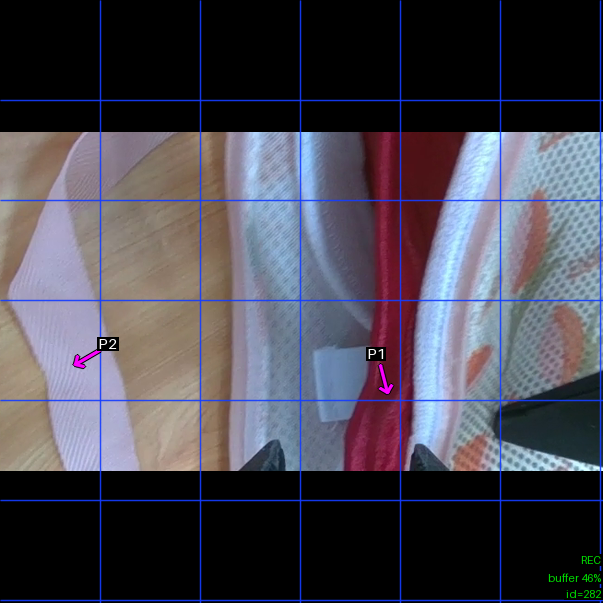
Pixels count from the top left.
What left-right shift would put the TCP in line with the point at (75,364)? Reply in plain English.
Just about 72 millimetres to the left.
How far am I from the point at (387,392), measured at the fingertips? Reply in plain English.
30 millimetres in a straight line.
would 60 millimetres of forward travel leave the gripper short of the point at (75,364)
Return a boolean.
false
